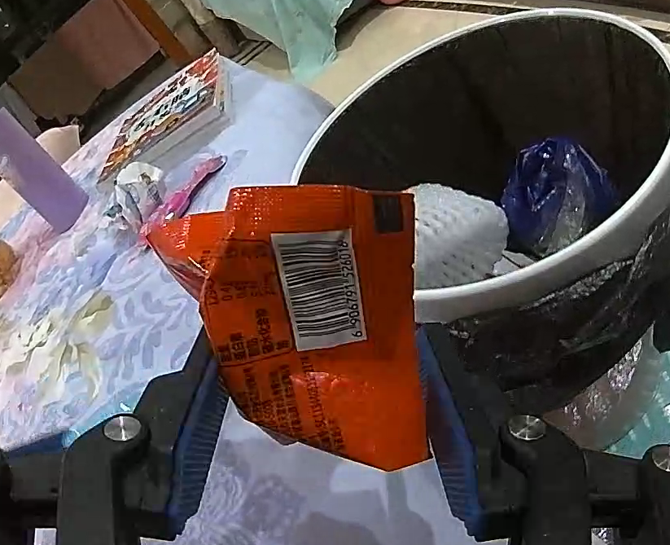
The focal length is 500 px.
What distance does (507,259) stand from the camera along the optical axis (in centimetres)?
25.3

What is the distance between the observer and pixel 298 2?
64.79 inches

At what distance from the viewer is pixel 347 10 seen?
1.766m

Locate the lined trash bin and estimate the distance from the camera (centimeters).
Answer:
(667, 165), 14.0 centimeters

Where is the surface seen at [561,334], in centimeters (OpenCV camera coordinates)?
(7.0, 2.1, 14.4)

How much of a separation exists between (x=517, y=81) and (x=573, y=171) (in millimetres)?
101

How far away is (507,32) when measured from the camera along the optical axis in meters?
0.262

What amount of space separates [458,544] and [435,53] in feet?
0.871

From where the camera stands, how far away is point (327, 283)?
0.326ft

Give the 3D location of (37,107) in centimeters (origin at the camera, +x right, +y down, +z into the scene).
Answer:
(-233.8, -122.9, 327.4)

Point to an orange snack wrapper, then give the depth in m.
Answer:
(309, 296), 0.100 m

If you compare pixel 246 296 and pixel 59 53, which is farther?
pixel 59 53

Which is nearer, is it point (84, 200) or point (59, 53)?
point (84, 200)

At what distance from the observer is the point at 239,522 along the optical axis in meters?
0.180

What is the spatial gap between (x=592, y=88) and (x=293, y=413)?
0.250 m

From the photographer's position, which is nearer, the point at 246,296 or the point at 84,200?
the point at 246,296

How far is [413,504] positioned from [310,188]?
12.7 centimetres

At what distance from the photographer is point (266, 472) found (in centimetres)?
18.9

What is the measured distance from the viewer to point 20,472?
7.1 cm
